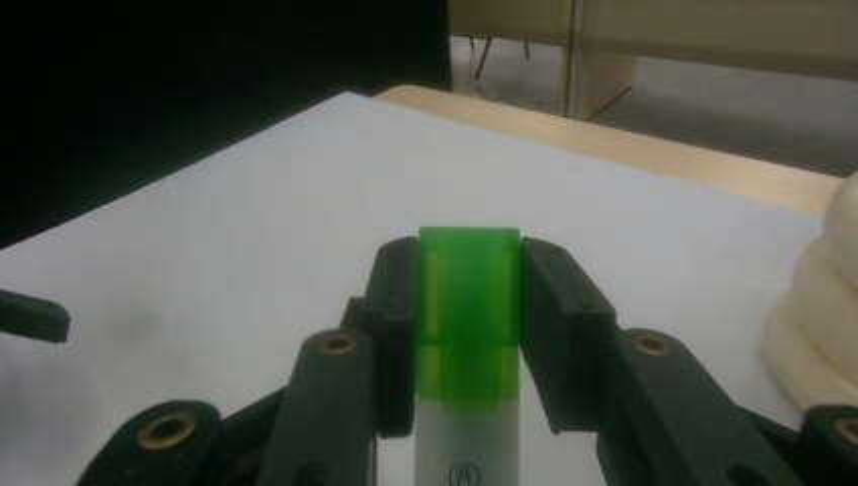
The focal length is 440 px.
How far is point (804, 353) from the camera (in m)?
0.180
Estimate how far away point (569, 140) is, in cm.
43.8
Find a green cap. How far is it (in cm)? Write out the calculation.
Location: (468, 256)
Edges: (468, 229), (468, 410)
Size in the image = 410 - 229 = 181 px
Real size ≈ 3.7 cm
Distance = focal length · real size / size in the image = 440 · 3.7 / 181 = 9.0 cm
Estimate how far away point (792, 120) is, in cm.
158.9
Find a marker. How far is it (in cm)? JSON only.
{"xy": [466, 436], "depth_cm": 9.0}
